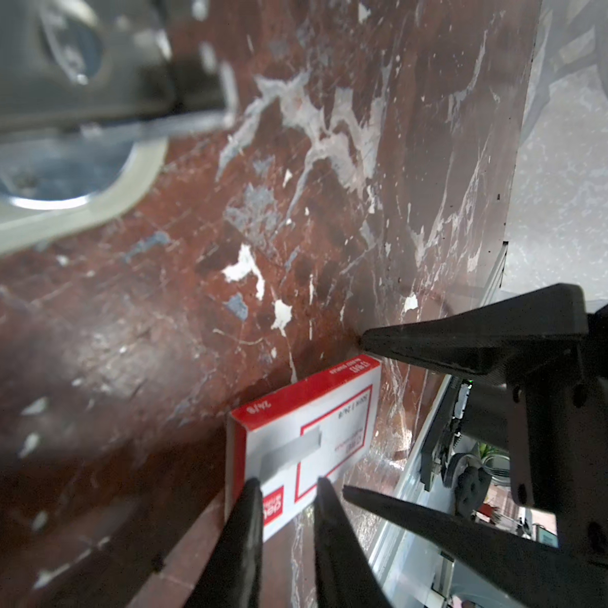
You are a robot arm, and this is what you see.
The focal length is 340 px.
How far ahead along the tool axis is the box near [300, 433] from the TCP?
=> Only counting the approach direction, the box near [300, 433] is forward of the fingertip plane by 0.017 metres.
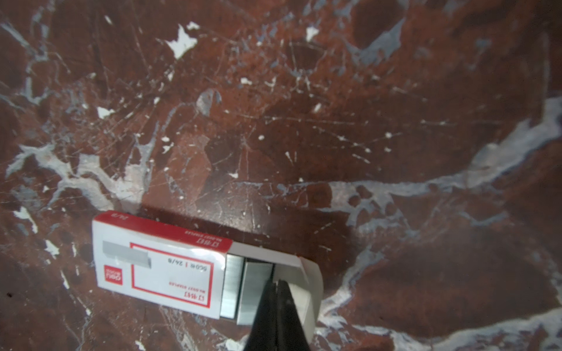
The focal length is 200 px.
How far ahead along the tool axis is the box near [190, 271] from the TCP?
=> Only counting the approach direction, the box near [190, 271] is forward of the fingertip plane by 0.006 metres.
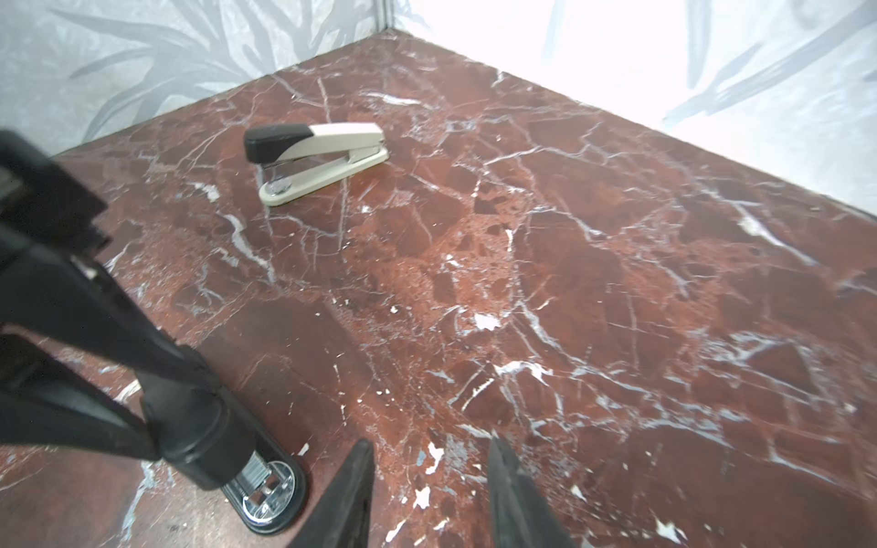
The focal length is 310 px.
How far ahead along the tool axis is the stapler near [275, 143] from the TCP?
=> Only counting the approach direction, the stapler near [275, 143] is forward of the fingertip plane by 0.265 metres.
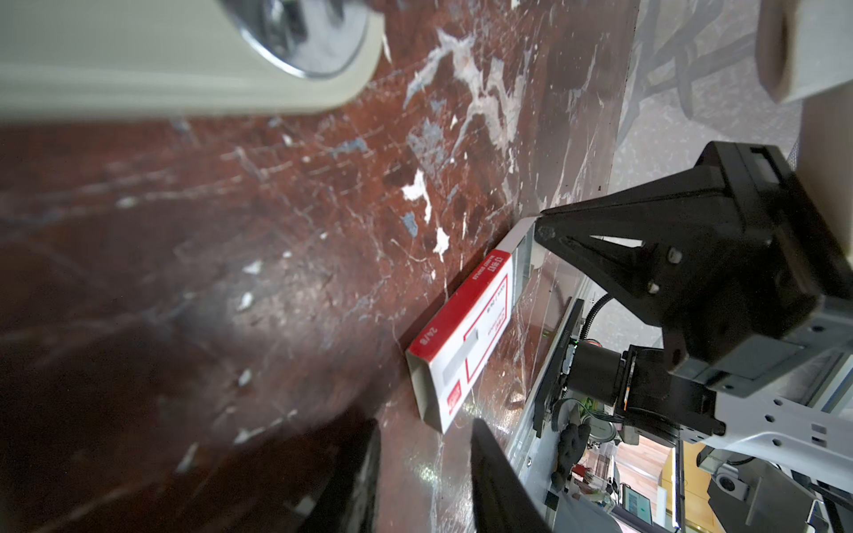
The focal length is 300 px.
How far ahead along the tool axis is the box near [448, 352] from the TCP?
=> Only counting the approach direction, the box near [448, 352] is forward of the fingertip plane by 0.021 metres.
